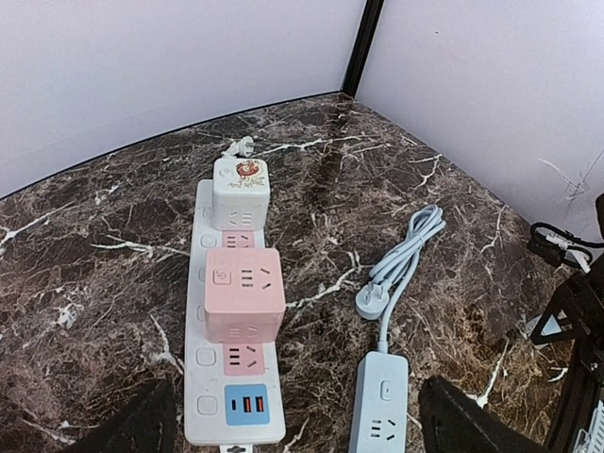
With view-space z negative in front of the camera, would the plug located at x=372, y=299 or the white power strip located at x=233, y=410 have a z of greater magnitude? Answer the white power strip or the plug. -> the plug
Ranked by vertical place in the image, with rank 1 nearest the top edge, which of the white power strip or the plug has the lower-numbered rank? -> the plug
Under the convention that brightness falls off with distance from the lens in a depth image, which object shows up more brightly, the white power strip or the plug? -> the white power strip
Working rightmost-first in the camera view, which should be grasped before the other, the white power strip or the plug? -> the plug
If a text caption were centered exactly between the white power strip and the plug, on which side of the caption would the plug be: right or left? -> right
